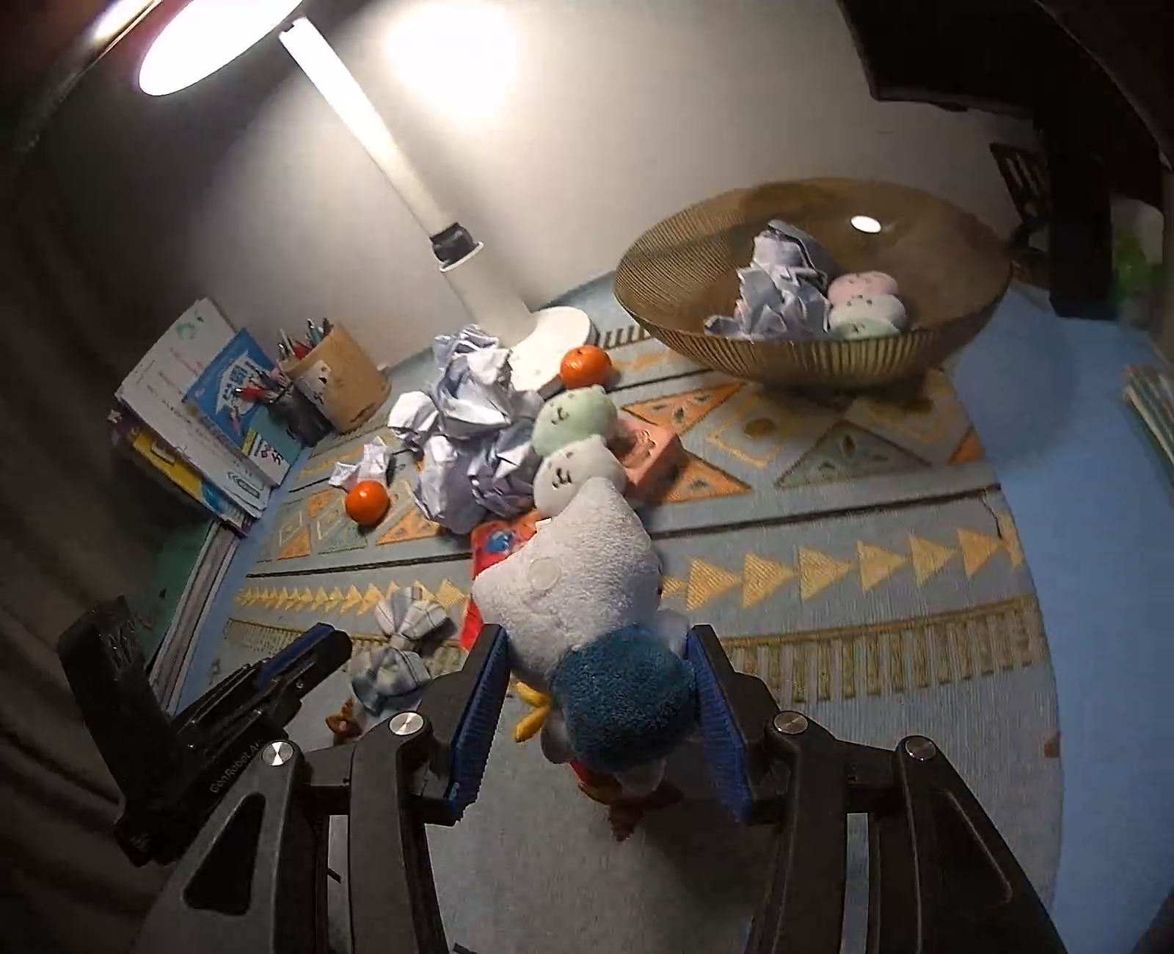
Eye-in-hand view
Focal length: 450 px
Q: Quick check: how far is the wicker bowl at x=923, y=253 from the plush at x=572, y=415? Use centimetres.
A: 28.4cm
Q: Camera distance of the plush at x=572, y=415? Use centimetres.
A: 23.6cm
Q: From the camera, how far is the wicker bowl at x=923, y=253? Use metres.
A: 0.216m
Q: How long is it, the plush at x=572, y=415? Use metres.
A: 0.048m
